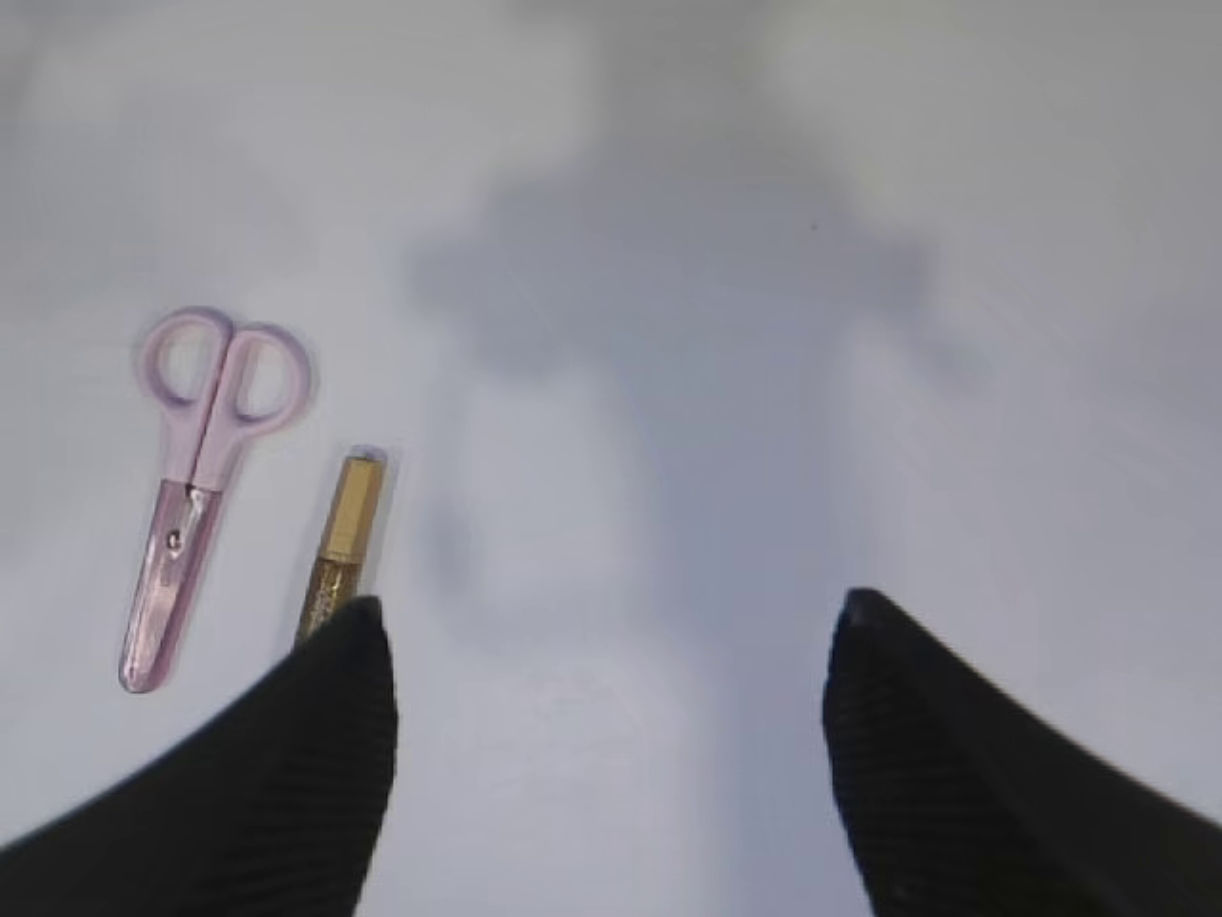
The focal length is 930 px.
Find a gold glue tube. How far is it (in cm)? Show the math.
Location: (354, 505)
Edge pixels: (321, 543), (365, 555)
Size in the image = sqrt((365 - 321)^2 + (555 - 543)^2) = 46 px
Actual size: about 1.4 cm
Depth = focal length * actual size / size in the image = 930 * 1.4 / 46 = 28.3 cm
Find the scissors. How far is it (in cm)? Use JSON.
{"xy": [210, 428], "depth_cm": 30.0}
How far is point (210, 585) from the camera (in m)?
0.305
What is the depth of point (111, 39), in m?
0.306
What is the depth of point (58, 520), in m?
0.304
